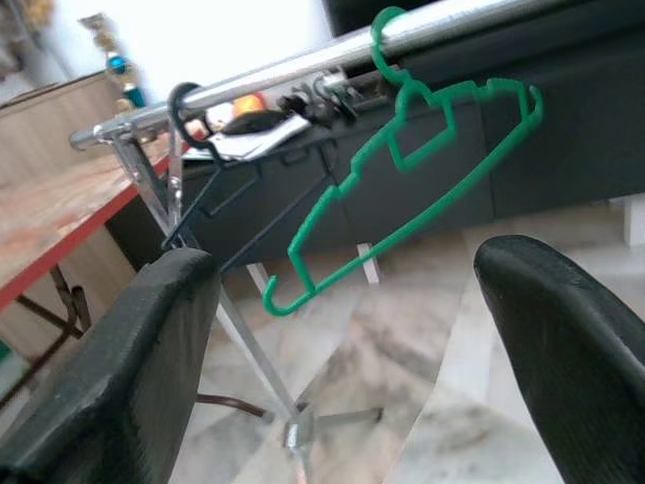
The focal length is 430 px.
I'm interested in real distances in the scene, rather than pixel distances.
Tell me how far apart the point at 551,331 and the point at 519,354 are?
15mm

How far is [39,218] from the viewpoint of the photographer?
2.299 feet

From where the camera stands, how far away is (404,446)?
3.033 feet

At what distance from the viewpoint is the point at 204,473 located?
40.31 inches

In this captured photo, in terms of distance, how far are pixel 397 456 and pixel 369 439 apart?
77 millimetres

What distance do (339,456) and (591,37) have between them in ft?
3.572

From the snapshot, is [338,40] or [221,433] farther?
[221,433]

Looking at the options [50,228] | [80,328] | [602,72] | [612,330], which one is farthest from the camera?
[80,328]

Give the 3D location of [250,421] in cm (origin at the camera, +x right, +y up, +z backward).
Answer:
(-18.5, -46.4, -110.7)

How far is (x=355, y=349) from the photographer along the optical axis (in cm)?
120.2

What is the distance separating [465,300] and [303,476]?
702 mm

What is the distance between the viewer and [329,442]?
0.989m

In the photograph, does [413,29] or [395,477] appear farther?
[395,477]

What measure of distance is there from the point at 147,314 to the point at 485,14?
31.0 cm

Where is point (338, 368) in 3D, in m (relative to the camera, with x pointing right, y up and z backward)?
(0.044, -0.343, -1.164)

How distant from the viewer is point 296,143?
3.565 ft

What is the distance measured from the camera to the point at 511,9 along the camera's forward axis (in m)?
0.288

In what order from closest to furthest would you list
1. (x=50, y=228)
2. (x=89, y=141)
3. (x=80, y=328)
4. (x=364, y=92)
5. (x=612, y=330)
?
(x=612, y=330)
(x=89, y=141)
(x=50, y=228)
(x=80, y=328)
(x=364, y=92)

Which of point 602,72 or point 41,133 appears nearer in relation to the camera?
point 602,72

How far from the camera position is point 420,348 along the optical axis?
1.128 meters

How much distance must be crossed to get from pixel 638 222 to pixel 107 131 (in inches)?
47.96

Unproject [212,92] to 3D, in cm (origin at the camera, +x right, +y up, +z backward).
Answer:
(-10.1, 13.7, -39.2)

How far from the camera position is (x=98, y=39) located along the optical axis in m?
1.406
